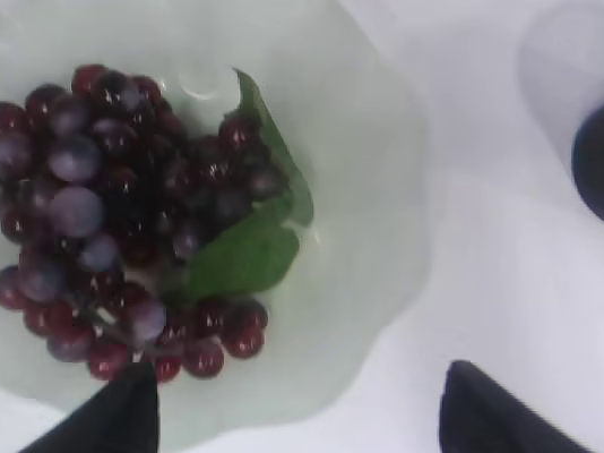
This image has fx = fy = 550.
**Measured only along the gripper's pointing direction, how far away from the fingertips is the dark red grape at (7, 293)? (in inches)**
3.5in

**Looking at the gripper, is the dark red grape at (7, 293) off to its left or its right?**
left

